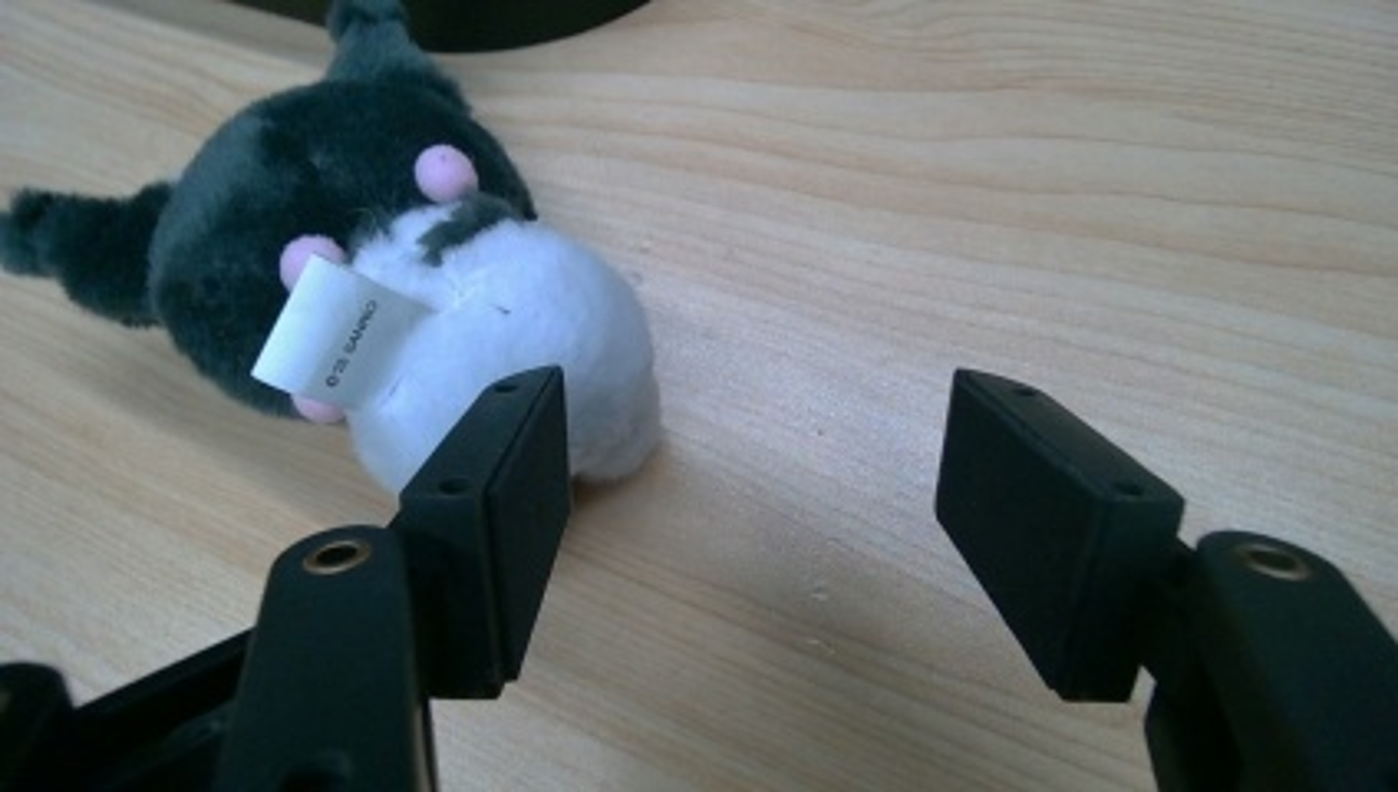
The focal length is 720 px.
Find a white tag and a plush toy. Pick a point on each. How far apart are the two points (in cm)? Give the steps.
White tag: at (328, 361), depth ≈ 9.3 cm
Plush toy: at (357, 173), depth ≈ 12.3 cm
Difference in the image plane ≈ 3.5 cm
Depth difference = 12.3 − 9.3 = 3.0 cm
Distance = √(difference in the image plane² + depth difference²) = √(3.5² + 3.0²) = 4.6 cm
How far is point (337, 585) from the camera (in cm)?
6.1
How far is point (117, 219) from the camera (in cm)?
13.9
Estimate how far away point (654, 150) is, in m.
0.179
